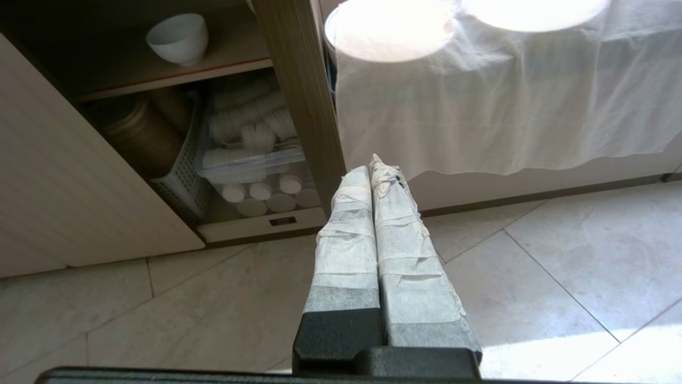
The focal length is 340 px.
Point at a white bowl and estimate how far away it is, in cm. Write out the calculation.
Location: (173, 46)
Endpoints: (151, 48), (207, 34)
Span in the image = √((207 - 151)² + (48 - 34)²) = 58 px
Actual span ≈ 10.7 cm
Distance from the camera = focal length × actual span / span in the image = 340 × 10.7 / 58 = 62.7 cm
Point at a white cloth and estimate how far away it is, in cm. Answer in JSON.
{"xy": [547, 100], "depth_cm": 65.1}
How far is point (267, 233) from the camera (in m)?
1.004
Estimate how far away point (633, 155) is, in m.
0.814
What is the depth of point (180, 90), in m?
0.972
